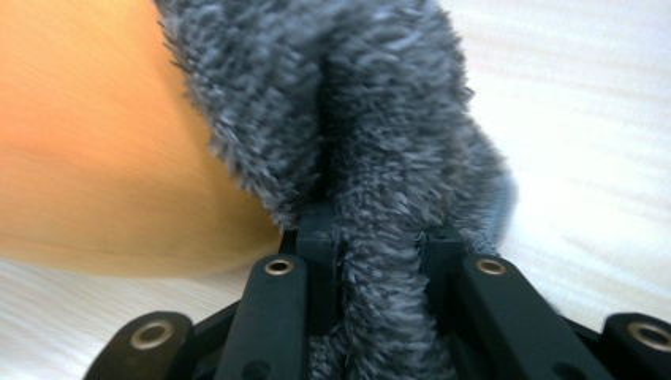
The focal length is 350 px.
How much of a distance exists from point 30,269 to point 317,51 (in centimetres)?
15.7

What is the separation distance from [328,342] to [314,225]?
0.088 ft

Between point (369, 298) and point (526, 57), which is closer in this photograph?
point (369, 298)

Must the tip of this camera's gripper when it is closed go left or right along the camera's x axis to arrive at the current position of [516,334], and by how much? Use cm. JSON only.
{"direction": "right", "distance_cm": 1.8}

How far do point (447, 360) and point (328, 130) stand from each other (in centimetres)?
5.8

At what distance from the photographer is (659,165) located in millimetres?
145

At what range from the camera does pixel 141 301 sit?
0.137 meters

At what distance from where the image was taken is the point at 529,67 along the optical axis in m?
0.173

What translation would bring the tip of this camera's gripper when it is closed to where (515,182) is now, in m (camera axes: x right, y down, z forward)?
(0.068, -0.009, 0.034)

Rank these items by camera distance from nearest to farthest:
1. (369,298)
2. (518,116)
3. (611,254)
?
(369,298) → (611,254) → (518,116)

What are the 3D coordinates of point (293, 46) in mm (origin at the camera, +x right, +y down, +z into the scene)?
(-8, -29, 69)

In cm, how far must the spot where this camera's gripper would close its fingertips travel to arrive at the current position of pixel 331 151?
3.2

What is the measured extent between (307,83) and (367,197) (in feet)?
0.092

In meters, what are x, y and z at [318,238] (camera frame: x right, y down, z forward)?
(-0.003, 0.011, 0.075)

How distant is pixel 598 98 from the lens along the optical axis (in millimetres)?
162

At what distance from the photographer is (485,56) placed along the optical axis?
0.178 metres

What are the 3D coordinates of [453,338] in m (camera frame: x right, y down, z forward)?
(0.025, 0.032, 0.073)

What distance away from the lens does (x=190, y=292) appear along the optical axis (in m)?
0.128

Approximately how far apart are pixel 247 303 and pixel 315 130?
0.042m

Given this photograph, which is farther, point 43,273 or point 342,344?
point 43,273

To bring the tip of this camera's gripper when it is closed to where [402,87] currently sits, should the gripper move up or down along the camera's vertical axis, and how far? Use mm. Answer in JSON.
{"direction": "up", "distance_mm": 28}

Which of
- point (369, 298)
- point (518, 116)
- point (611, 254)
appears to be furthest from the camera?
point (518, 116)

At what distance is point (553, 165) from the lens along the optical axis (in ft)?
0.487

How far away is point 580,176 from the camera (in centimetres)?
14.5

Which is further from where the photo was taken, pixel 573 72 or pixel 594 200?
pixel 573 72

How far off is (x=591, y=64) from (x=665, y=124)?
4.3 centimetres

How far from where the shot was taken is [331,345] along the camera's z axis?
0.078 metres
